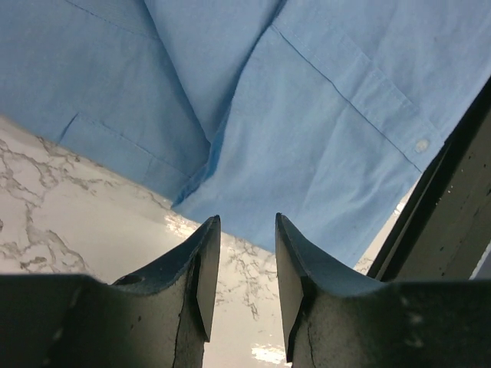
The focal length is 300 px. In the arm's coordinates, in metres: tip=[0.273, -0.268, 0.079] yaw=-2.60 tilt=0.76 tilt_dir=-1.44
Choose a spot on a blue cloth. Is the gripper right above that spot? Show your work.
Blue cloth: pixel (249, 110)
Spot straight below the gripper: (220, 199)
Offset right in the image ≈ 0.019 m
Offset up in the image ≈ 0.056 m
Image right, in the arm's axes = (cos(yaw), sin(yaw)) = (cos(-2.60), sin(-2.60)) = (-0.857, -0.516)
Image up, in the arm's axes = (-sin(yaw), cos(yaw)) = (0.516, -0.857)
Move = offset right × image right + offset up × image up = 0.019 × (-0.857, -0.516) + 0.056 × (0.516, -0.857) = (0.013, -0.058) m
New position = tip + move = (0.273, -0.268) + (0.013, -0.058) = (0.286, -0.326) m
Length of the move = √(0.013² + (-0.058)²) = 0.059 m
Lined up (within 0.02 m)? 0.059 ≥ 0.02, so no
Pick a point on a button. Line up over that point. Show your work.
Button: pixel (422, 146)
Spot straight below the gripper: (220, 199)
Offset right in the image ≈ 0.158 m
Offset up in the image ≈ 0.031 m
Image right, in the arm's axes = (cos(yaw), sin(yaw)) = (cos(-2.60), sin(-2.60)) = (-0.857, -0.516)
Image up, in the arm's axes = (-sin(yaw), cos(yaw)) = (0.516, -0.857)
Move = offset right × image right + offset up × image up = 0.158 × (-0.857, -0.516) + 0.031 × (0.516, -0.857) = (-0.119, -0.108) m
New position = tip + move = (0.273, -0.268) + (-0.119, -0.108) = (0.154, -0.376) m
Length of the move = √((-0.119)² + (-0.108)²) = 0.161 m
Lined up before moving (within 0.02 m)? 0.161 ≥ 0.02, so no
